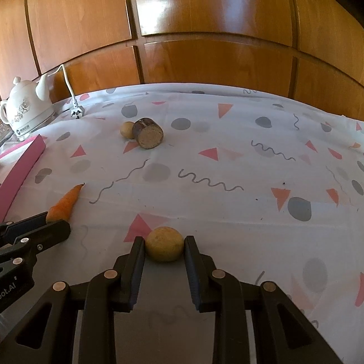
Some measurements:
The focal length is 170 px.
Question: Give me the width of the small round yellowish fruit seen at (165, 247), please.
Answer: about 1.0 in

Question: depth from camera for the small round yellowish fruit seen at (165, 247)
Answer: about 4.2 in

